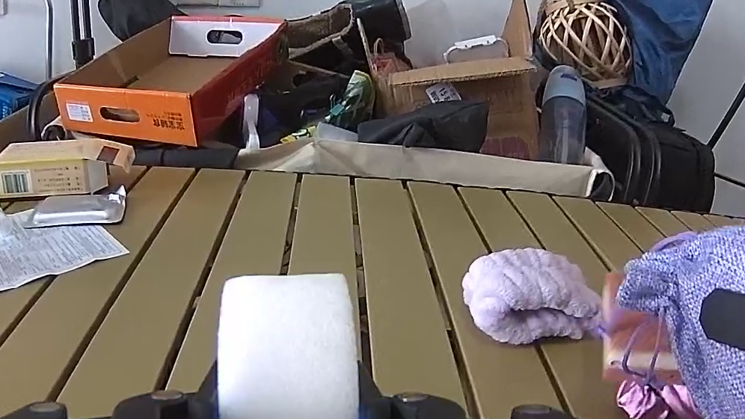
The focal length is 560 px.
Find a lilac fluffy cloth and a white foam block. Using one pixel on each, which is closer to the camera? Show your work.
Lilac fluffy cloth: pixel (525, 296), depth ≈ 33.7 cm
White foam block: pixel (288, 343), depth ≈ 11.7 cm
Compare the depths: 11.7 < 33.7
Closer to the camera: white foam block
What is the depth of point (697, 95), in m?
1.065
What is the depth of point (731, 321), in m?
0.152
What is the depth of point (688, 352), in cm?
17.9
